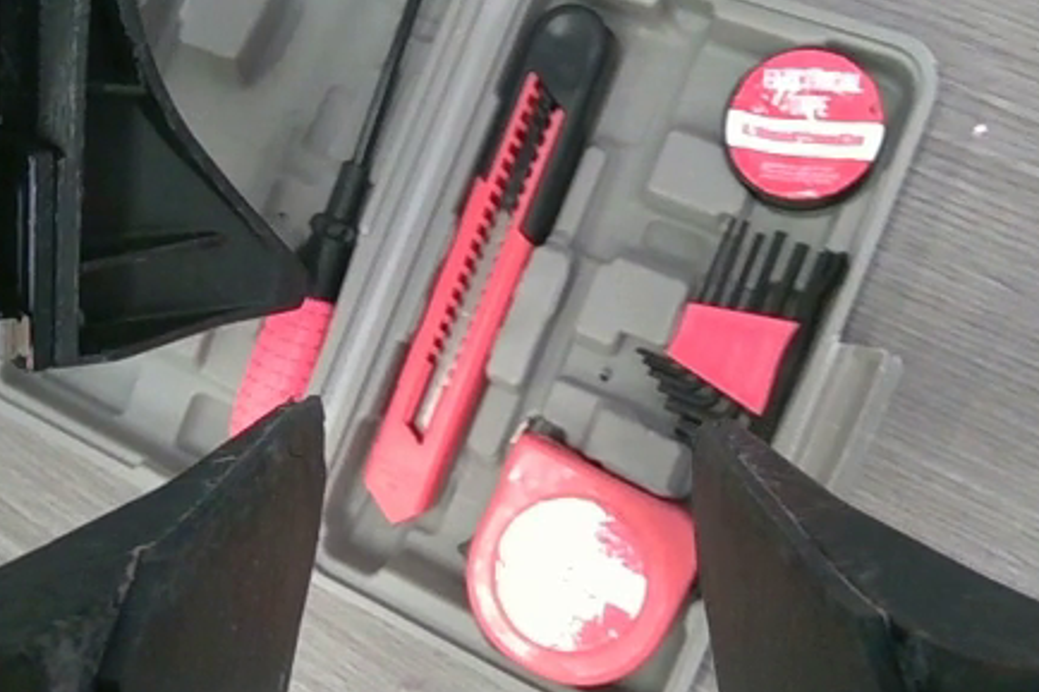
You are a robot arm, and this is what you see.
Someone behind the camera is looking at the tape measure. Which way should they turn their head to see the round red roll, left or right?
right
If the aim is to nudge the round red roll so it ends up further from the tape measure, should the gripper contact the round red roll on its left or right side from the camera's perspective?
left
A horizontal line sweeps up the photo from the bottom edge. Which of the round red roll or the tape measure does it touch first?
the tape measure
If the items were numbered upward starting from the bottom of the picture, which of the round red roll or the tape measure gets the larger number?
the round red roll
